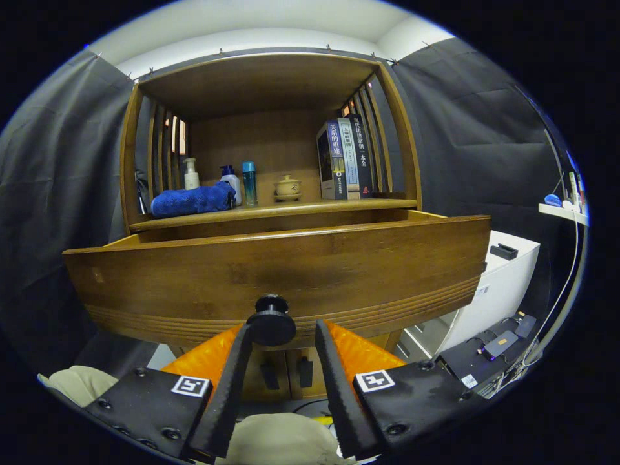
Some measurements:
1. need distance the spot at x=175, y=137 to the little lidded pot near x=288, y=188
Approx. 36.3 cm
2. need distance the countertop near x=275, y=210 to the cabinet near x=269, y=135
Approx. 42.3 cm
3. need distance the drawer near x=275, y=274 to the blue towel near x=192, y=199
Approx. 28.3 cm
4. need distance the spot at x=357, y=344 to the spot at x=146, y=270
Approx. 17.2 cm
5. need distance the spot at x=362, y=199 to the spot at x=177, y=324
Approx. 36.9 cm
